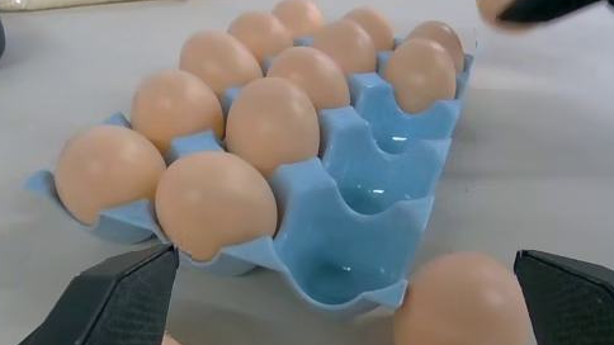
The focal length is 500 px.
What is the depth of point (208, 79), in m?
0.234
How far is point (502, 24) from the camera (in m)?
0.244
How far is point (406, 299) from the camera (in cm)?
14.8
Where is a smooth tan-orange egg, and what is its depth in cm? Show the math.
Pixel: (216, 204)
Edges: (160, 222), (265, 181)
Span in pixels = sqrt((265 - 160)**2 + (222 - 181)**2) = 113 px
Real span ~ 3.9 cm
Distance from the camera = focal length * real span / span in pixels = 500 * 3.9 / 113 = 17.3 cm
